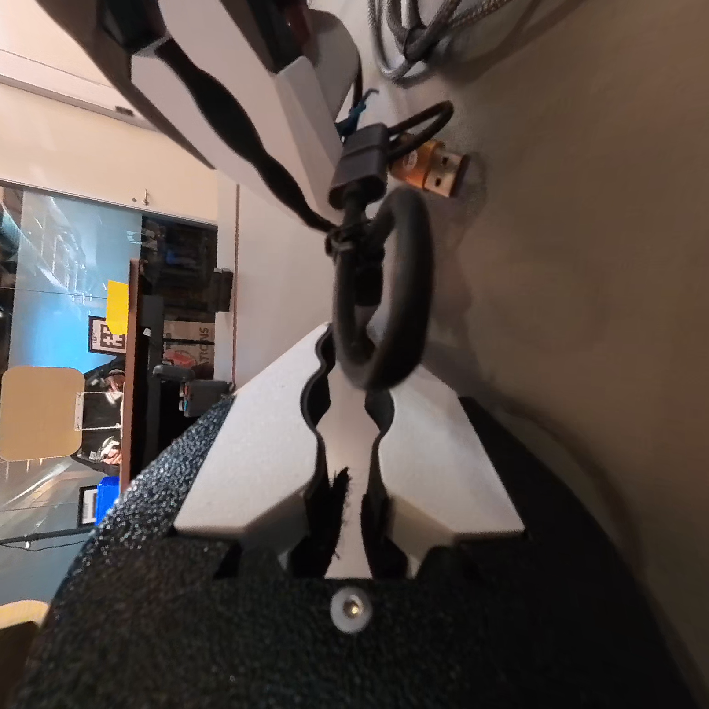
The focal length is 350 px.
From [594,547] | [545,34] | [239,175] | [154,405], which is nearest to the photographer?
[594,547]

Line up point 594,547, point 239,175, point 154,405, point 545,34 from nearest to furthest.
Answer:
1. point 594,547
2. point 545,34
3. point 239,175
4. point 154,405

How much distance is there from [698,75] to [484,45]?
0.234ft

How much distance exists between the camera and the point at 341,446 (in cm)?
19.0

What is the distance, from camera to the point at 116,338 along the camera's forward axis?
92.02 inches

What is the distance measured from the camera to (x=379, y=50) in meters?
0.17

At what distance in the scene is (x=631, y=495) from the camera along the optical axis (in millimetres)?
77

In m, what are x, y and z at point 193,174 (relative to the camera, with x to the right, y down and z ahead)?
(-1.787, -1.969, 3.921)

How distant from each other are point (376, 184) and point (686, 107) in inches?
2.58

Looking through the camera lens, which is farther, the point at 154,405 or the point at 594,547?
the point at 154,405

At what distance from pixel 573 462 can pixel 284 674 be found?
0.08 meters

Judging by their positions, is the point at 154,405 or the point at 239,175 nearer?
the point at 239,175

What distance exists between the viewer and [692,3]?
74mm

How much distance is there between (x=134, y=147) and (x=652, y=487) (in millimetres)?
4790

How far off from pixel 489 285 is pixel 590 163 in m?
0.04

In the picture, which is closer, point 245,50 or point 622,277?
point 622,277

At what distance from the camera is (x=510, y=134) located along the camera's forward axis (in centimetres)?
11.0

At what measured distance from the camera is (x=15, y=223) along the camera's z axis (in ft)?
10.18

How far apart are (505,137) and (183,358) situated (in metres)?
4.01

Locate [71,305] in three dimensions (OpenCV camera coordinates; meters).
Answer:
(-2.619, -0.439, 3.216)

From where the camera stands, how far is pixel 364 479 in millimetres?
169

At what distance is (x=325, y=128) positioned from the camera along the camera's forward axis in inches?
4.77

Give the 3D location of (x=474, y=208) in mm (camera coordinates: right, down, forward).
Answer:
(39, -48, 120)
